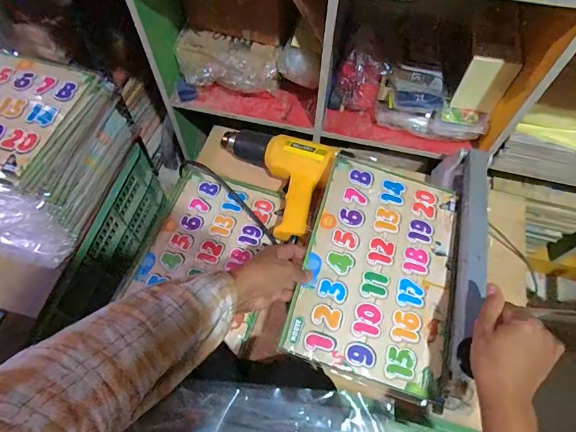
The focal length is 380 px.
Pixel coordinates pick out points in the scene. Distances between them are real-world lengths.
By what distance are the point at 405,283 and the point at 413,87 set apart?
0.36 m

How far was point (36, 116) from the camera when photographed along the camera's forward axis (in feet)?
1.85

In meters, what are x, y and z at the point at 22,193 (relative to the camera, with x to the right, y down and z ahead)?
(-0.362, -0.031, 0.519)

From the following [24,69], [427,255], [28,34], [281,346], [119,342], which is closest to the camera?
[119,342]

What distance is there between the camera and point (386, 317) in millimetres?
494

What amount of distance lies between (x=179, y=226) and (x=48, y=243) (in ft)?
0.65

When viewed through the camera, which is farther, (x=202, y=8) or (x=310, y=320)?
(x=202, y=8)

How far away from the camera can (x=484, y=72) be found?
0.60m

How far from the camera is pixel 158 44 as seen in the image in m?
0.66

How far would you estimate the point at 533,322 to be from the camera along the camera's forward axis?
1.287 feet

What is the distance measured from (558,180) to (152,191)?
2.653 ft

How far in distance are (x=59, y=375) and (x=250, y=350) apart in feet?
1.04

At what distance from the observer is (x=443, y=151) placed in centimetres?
69.4

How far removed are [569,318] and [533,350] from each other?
1.668ft

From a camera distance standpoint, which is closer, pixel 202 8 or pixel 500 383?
pixel 500 383

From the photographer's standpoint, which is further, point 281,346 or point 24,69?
point 24,69

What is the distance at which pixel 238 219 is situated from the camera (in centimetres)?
65.7

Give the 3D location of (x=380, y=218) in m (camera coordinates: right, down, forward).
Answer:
(0.136, 0.004, 0.557)

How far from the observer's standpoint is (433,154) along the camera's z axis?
0.69 metres

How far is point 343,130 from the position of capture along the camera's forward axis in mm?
707

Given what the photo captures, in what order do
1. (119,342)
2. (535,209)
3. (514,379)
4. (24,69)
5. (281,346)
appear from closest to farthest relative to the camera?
(119,342), (514,379), (281,346), (24,69), (535,209)

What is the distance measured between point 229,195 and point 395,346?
14.46 inches

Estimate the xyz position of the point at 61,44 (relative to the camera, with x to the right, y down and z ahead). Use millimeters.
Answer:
(-501, -380, 840)
